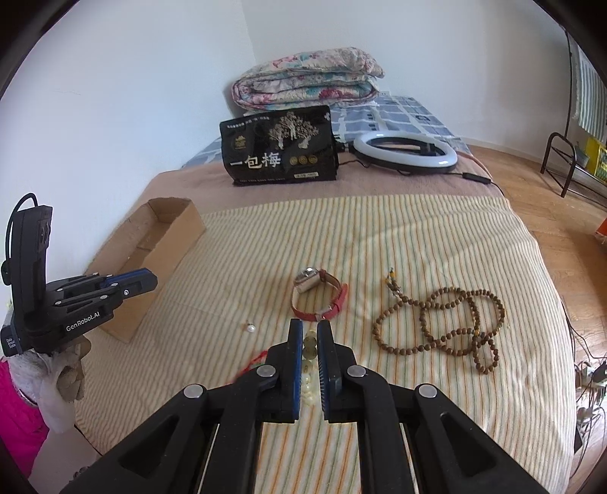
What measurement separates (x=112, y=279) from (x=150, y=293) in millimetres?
136

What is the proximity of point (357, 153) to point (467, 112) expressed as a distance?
143.3 cm

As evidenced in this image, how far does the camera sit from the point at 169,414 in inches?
1.84

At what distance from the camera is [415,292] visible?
244 millimetres

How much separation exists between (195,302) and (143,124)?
70.2 cm

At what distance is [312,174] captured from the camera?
16.90 inches

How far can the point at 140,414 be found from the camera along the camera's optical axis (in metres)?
0.187

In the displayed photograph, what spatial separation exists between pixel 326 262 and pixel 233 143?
331 mm

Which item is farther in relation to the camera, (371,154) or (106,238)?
(106,238)

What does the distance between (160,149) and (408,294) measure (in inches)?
34.38

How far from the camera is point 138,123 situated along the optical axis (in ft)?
1.697

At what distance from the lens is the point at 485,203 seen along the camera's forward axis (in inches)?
12.53

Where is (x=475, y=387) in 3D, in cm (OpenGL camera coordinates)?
(16.5, -12.0, -15.8)

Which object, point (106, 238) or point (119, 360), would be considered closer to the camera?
point (119, 360)

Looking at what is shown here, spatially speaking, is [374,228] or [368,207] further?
[368,207]

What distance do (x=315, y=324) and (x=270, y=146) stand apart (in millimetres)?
352

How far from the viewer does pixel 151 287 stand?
0.195 m

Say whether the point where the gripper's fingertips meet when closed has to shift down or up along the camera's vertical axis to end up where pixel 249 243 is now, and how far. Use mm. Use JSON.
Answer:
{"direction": "up", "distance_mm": 68}

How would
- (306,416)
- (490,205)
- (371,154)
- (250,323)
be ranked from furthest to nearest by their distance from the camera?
1. (371,154)
2. (490,205)
3. (250,323)
4. (306,416)

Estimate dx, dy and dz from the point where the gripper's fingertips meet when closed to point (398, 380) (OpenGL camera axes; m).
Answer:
(0.086, -0.072, -0.058)

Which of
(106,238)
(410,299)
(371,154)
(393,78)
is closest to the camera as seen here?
(410,299)

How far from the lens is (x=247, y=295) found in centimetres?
28.3

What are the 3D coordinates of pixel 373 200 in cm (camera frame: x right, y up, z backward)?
(11.2, 10.5, -36.2)

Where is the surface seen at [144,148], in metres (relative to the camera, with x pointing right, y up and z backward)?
(-0.541, 0.388, -0.578)

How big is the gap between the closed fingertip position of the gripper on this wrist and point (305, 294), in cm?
14.0

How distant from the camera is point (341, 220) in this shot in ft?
1.123

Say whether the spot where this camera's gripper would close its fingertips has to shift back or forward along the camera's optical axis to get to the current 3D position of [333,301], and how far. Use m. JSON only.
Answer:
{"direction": "forward", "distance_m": 0.106}
